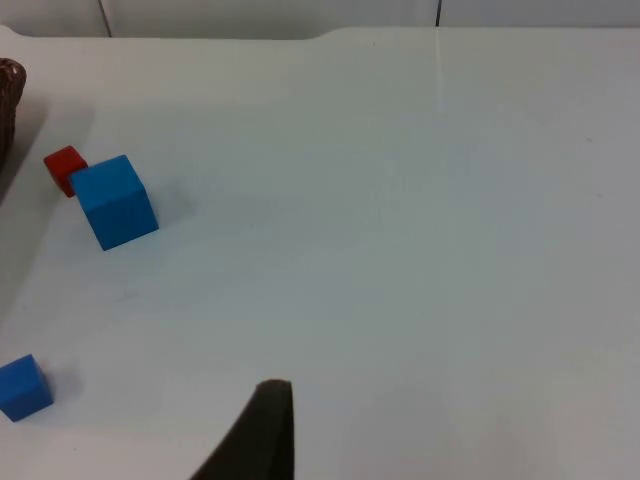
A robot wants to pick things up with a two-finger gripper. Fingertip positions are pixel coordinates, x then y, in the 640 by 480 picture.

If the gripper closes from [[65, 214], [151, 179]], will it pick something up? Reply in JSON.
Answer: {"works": true}

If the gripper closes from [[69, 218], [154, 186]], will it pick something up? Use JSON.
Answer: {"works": true}

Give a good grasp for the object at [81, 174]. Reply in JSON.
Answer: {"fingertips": [[73, 223], [156, 192]]}

